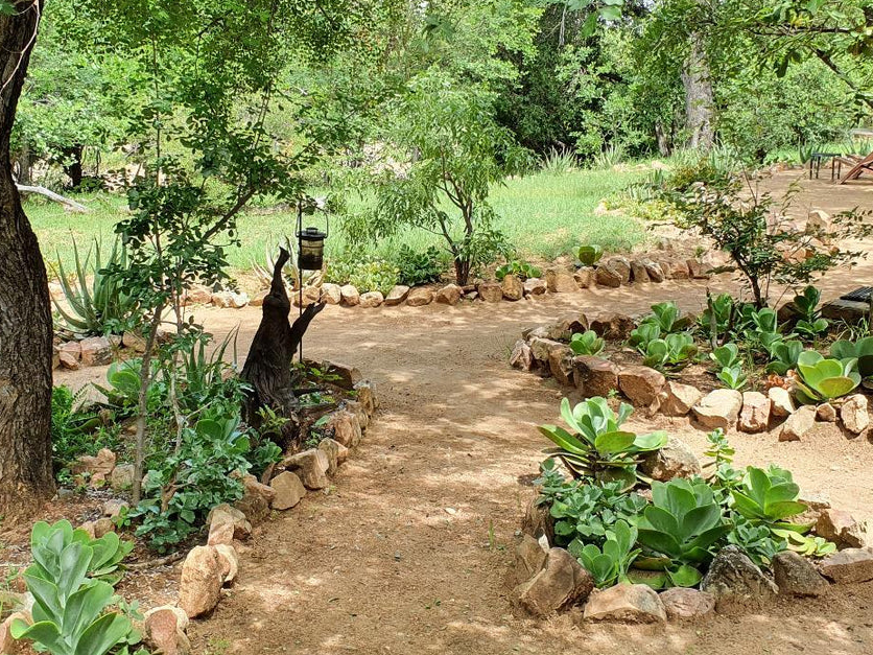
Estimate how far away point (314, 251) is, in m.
7.270
